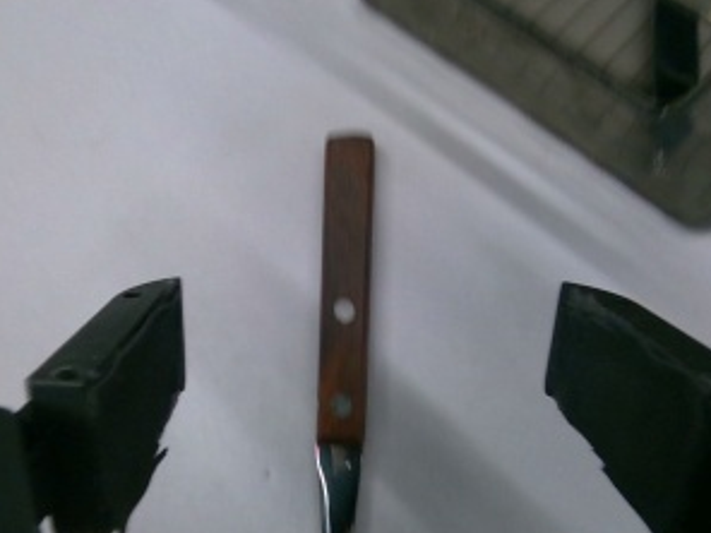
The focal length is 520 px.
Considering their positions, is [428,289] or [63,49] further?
[63,49]

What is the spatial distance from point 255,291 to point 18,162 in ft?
0.331

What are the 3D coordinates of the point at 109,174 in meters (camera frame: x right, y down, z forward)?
(-0.085, -0.032, 0.175)

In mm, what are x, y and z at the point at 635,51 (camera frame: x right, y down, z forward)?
(98, -76, 192)

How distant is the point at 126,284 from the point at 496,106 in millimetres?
139

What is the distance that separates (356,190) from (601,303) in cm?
9.3

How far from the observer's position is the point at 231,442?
0.147 meters

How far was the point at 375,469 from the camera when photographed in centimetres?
14.7

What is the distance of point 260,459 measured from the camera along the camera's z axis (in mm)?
146

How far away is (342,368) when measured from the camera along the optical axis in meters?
0.149

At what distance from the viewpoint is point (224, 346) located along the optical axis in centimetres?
15.6

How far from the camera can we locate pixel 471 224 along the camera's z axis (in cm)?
17.2

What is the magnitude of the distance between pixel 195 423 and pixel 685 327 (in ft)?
0.485

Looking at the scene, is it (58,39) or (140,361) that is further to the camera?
(58,39)

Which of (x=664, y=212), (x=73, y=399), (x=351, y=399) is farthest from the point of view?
(x=664, y=212)

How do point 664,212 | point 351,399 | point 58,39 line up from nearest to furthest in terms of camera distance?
point 351,399 < point 664,212 < point 58,39

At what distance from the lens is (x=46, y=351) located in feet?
0.503

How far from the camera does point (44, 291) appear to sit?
0.160 metres

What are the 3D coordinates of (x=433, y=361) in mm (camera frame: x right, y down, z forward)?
(23, 28, 157)

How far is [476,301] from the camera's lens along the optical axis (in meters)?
0.164

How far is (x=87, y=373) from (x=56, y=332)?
0.111 meters

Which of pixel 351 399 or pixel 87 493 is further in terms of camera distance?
pixel 351 399
